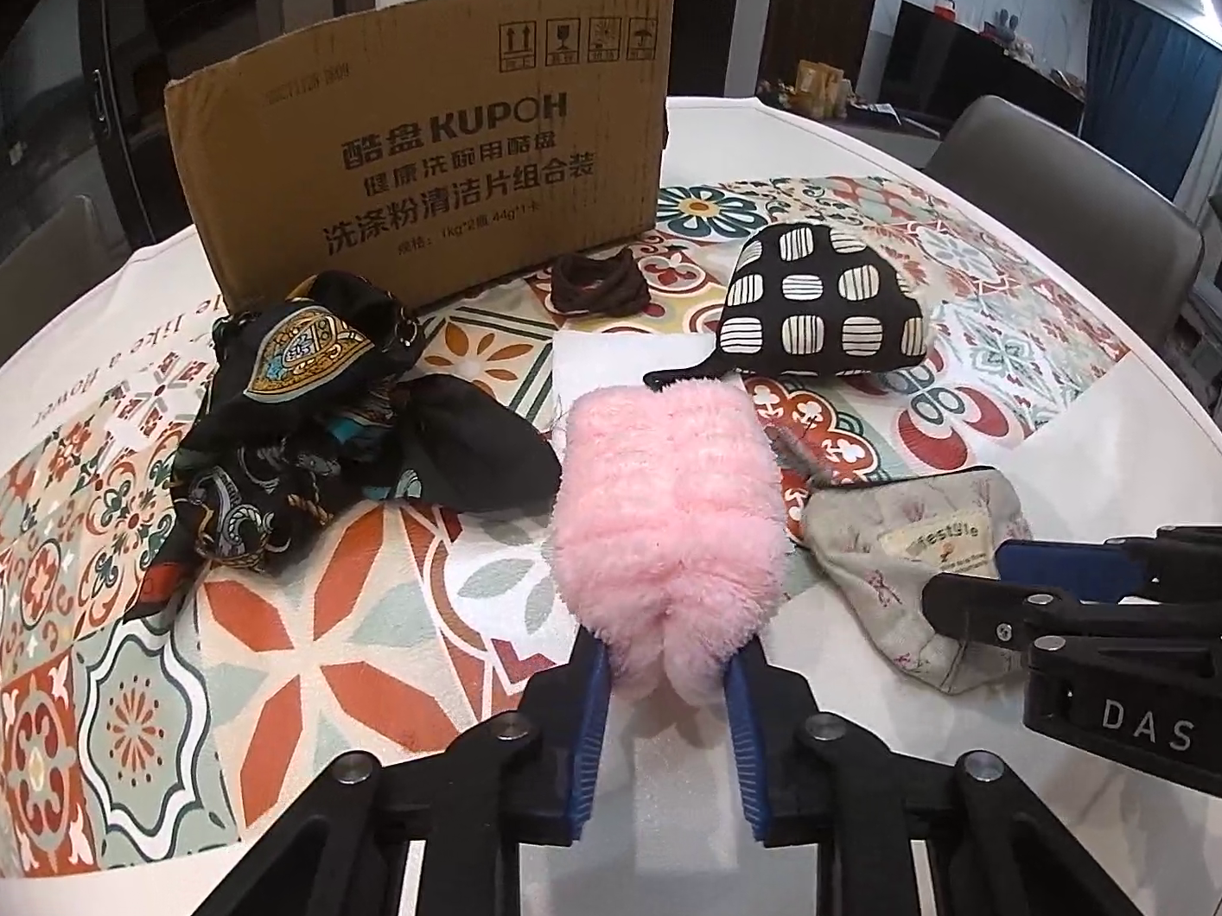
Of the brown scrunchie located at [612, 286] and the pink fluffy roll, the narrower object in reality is the brown scrunchie.
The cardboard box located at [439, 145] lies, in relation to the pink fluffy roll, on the left side of it in the image.
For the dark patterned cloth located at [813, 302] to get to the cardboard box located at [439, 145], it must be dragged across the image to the left.
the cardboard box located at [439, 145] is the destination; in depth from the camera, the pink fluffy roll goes farther
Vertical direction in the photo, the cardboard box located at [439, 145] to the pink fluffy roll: down.
